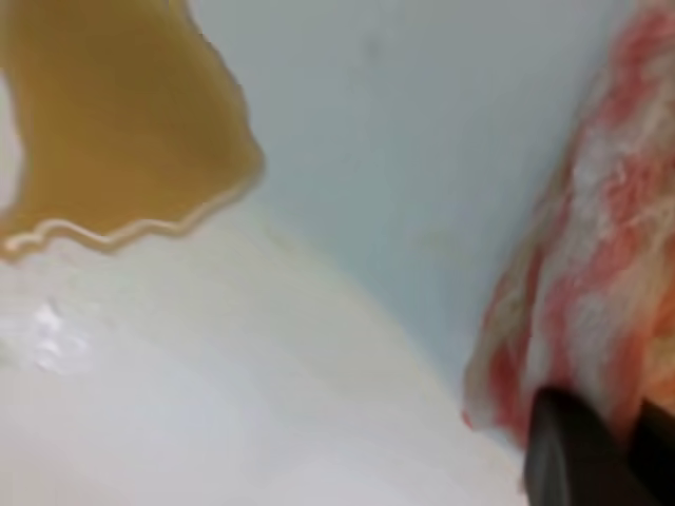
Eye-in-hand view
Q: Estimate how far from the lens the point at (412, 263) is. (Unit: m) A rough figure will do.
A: It's 0.15 m away.
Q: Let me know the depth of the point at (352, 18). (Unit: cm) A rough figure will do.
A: Its depth is about 14 cm.
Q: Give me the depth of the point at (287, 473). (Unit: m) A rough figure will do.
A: About 0.18 m.
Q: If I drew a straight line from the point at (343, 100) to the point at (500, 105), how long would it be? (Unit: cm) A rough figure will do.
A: Estimated: 3 cm.
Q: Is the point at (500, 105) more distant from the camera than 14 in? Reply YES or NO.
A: NO
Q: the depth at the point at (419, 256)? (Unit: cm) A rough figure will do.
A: Close to 15 cm.
